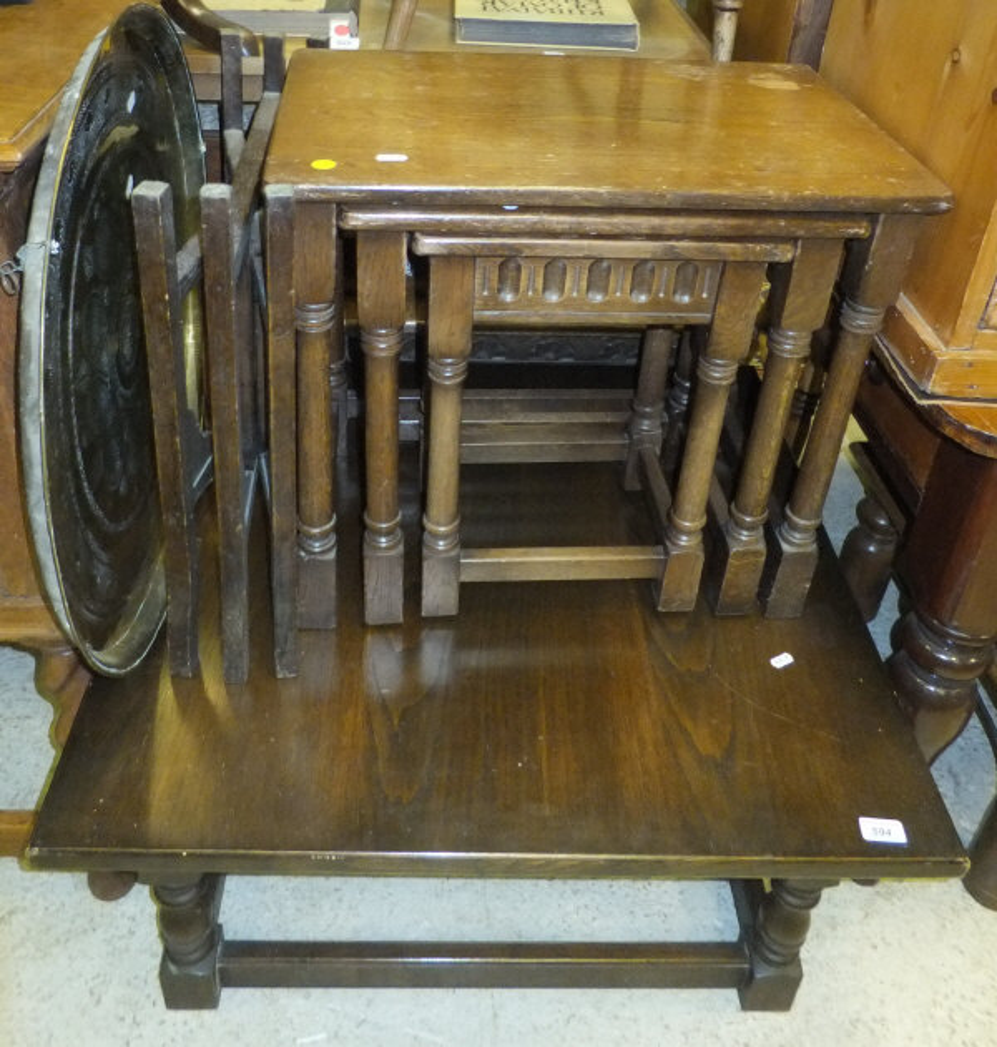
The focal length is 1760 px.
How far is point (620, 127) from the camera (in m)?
1.721
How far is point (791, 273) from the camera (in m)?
1.671
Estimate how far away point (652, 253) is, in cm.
162.0
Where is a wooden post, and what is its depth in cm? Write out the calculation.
Position in the image: (281, 426)
Endpoints: (278, 186), (284, 675)
Size in pixels = sqrt((284 - 278)^2 + (675 - 186)^2) = 489 px
True size: about 46.0 cm
Distance = focal length * true size / size in pixels = 1760 * 46.0 / 489 = 165.6 cm
